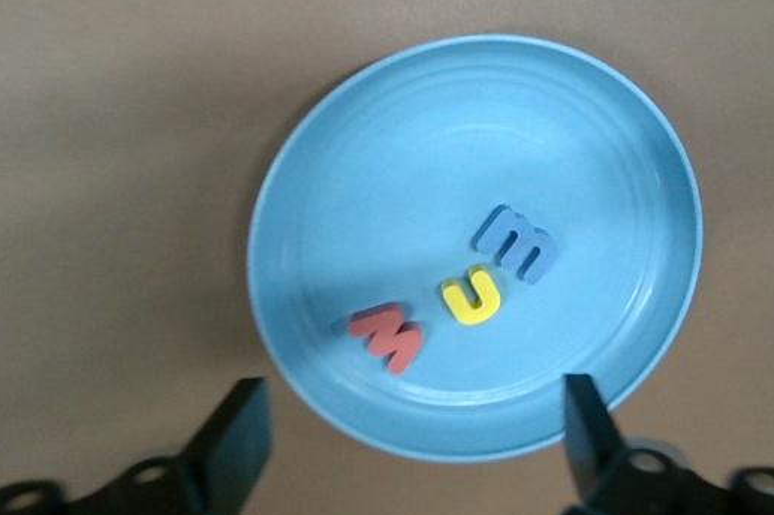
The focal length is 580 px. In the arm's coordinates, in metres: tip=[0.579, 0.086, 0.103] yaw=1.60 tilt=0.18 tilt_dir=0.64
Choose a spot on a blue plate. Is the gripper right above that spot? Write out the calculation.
Blue plate: at (449, 130)
Spot straight below the gripper: (405, 252)
Gap right in the picture ≈ 0.021 m
Gap up in the picture ≈ 0.055 m
Picture right, in the arm's axes = (cos(yaw), sin(yaw)) = (cos(1.60), sin(1.60)) = (-0.029, 1.000)
Picture up, in the arm's axes = (-sin(yaw), cos(yaw)) = (-1.000, -0.029)
Move = gap right × picture right + gap up × picture up = 0.021 × (-0.029, 1.000) + 0.055 × (-1.000, -0.029) = (-0.056, 0.019) m
Target = tip + move = (0.579, 0.086) + (-0.056, 0.019) = (0.523, 0.105) m
Length of the move = √((-0.056)² + 0.019²) = 0.059 m
Lined up (within 0.02 m)? 0.059 ≥ 0.02, so no
